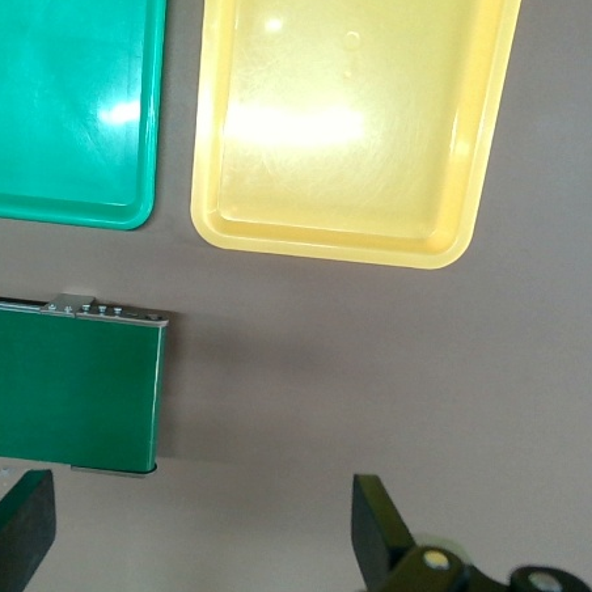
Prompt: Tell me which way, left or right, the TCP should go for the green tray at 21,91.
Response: The answer is left.

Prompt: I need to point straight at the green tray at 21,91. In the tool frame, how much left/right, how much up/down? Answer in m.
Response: Move the gripper 0.193 meters left and 0.221 meters up.

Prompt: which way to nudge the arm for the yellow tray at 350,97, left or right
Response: I'm going with right.

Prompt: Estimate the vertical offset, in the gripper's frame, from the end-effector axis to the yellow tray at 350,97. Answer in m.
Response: Shift 0.213 meters up.

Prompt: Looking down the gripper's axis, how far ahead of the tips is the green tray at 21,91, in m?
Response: About 0.340 meters, forward only.

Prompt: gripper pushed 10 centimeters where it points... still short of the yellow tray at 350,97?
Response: Yes

